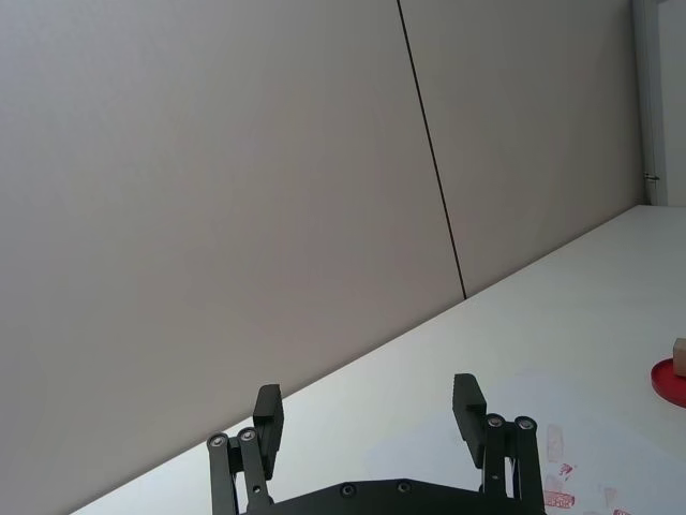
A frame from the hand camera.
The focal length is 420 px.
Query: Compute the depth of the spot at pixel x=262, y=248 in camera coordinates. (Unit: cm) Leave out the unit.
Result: 51.4
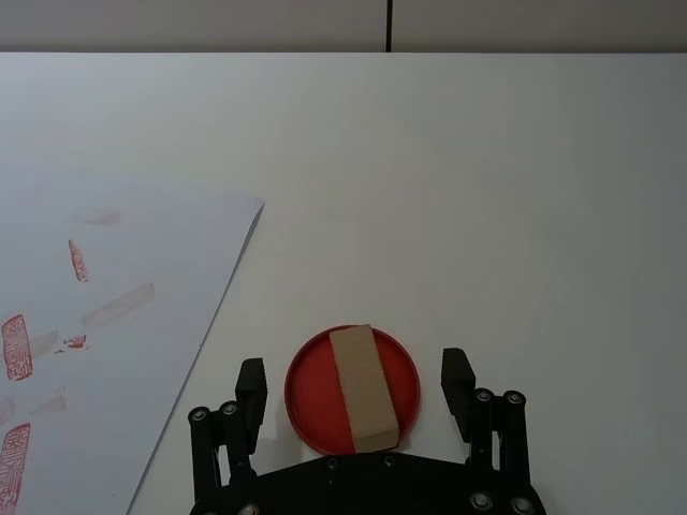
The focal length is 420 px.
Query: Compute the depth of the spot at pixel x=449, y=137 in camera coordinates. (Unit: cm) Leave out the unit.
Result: 31.2
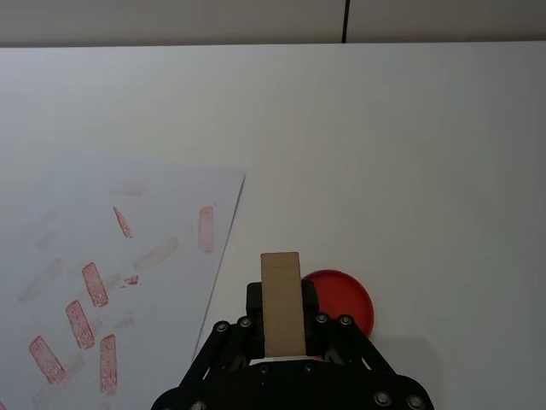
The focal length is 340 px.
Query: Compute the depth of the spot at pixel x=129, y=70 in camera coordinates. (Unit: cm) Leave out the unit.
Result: 40.8
